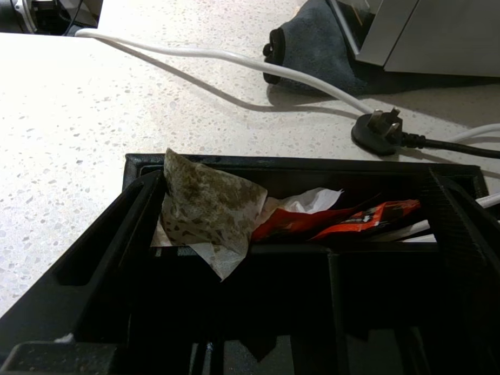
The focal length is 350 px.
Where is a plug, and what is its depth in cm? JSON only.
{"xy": [375, 133], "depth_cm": 27.0}
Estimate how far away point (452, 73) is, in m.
0.31
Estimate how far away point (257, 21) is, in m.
0.35
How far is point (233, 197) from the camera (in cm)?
12.9
